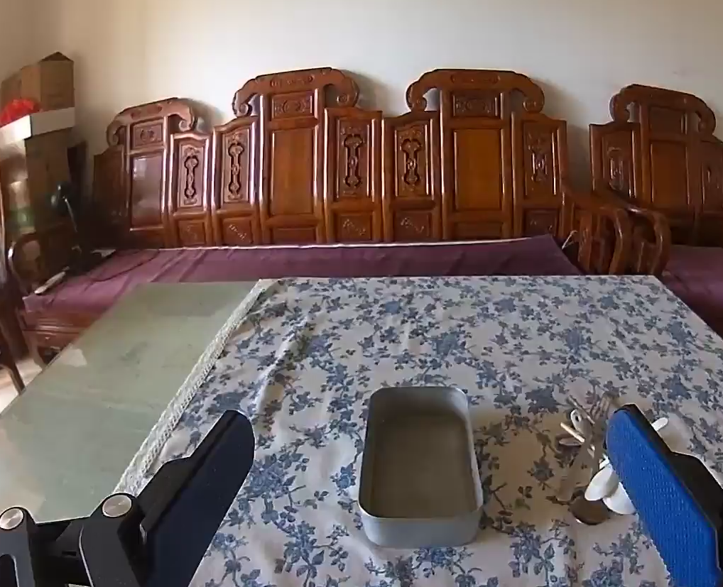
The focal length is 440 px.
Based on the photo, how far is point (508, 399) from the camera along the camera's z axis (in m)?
0.586

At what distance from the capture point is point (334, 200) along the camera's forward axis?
1643 millimetres

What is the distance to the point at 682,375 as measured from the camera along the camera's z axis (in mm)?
566

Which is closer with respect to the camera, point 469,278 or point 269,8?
point 469,278

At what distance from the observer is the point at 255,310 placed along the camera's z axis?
905mm

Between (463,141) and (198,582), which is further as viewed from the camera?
(463,141)

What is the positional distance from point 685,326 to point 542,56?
4.012 ft

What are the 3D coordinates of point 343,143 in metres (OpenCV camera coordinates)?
(-0.080, -0.568, 1.601)

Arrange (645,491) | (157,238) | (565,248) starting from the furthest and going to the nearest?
(157,238) > (565,248) > (645,491)

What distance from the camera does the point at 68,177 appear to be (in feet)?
5.634

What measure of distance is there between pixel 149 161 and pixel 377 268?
3.926 ft

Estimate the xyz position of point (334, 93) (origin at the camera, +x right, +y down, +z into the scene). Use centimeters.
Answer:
(-12.6, -76.7, 156.2)

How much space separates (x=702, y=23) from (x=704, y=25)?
0.012 metres

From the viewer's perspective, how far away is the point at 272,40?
154.1 cm

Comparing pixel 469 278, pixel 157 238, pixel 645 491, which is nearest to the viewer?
pixel 645 491

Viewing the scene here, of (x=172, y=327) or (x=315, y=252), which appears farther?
(x=315, y=252)

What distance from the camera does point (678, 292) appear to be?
3.307 ft

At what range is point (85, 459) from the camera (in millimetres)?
511

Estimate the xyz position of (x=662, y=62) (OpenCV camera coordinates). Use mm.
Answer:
(1201, -974, 1293)

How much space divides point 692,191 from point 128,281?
2.232m

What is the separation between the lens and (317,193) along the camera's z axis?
1.650 metres

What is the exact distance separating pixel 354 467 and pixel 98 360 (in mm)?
588

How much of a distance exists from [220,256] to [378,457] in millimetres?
1278
